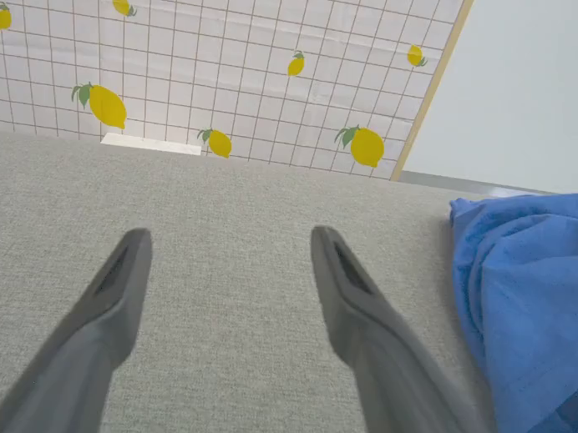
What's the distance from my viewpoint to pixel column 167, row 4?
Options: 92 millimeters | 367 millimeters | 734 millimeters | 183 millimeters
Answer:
734 millimeters
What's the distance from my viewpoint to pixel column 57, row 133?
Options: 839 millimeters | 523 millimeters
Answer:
839 millimeters
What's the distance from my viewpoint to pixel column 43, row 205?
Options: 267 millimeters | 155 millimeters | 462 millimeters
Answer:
267 millimeters
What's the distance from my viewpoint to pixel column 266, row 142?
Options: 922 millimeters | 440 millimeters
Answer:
922 millimeters
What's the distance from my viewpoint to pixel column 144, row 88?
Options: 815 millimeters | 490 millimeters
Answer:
815 millimeters
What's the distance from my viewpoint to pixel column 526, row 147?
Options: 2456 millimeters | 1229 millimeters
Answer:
1229 millimeters
